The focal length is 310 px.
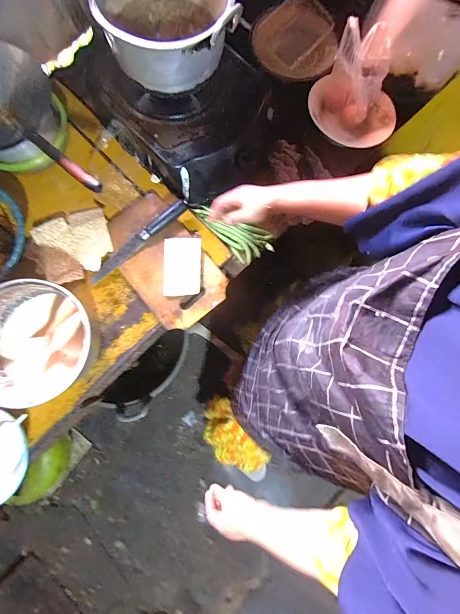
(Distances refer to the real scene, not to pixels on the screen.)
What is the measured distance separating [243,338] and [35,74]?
928 millimetres

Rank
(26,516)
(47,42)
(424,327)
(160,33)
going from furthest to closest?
(26,516)
(47,42)
(160,33)
(424,327)

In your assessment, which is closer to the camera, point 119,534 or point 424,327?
point 424,327

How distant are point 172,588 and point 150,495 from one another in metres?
0.317

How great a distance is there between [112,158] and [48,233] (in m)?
0.215

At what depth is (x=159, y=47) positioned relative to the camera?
0.436 m

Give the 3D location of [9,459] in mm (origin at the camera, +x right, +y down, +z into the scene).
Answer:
(-393, 267, 560)

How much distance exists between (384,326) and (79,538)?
56.24 inches

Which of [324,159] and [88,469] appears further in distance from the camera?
[88,469]

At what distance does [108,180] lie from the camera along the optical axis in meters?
0.647

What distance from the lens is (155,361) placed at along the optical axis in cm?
93.6

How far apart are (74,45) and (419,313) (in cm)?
90.9

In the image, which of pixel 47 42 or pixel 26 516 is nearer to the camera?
pixel 47 42

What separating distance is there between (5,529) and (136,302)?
1.146 meters

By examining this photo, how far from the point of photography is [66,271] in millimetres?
603

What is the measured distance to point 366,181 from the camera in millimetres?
427

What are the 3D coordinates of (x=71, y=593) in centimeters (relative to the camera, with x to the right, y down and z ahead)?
(-57.1, 101.4, 117.9)

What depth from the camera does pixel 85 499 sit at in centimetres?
120.1

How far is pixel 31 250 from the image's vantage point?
23.74 inches

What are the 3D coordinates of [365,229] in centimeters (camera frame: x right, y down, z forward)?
(18.4, -10.8, 43.1)

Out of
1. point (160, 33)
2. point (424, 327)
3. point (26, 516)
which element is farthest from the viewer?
point (26, 516)

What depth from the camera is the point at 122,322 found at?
24.51 inches

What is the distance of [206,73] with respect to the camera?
1.697ft
